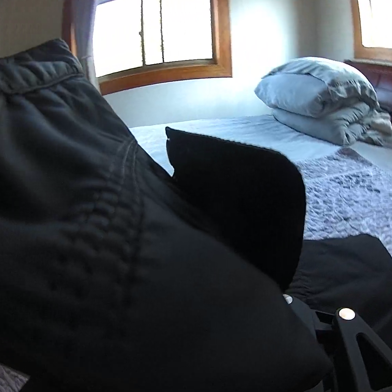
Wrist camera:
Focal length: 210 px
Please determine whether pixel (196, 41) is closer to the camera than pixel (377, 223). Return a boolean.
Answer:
false
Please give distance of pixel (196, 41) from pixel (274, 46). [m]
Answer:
0.91m
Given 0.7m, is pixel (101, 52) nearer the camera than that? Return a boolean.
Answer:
false
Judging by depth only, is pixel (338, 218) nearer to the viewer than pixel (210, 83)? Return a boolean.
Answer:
true
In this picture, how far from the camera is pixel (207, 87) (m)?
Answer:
2.02m
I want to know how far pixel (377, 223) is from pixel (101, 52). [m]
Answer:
2.63m
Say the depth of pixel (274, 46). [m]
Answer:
1.86m
